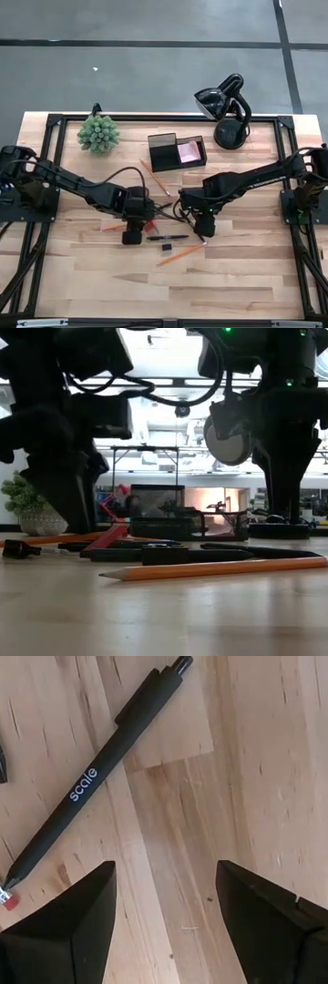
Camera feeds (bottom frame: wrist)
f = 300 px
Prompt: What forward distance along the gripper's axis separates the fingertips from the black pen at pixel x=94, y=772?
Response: 4.1 cm

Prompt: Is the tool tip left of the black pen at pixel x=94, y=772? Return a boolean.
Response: false

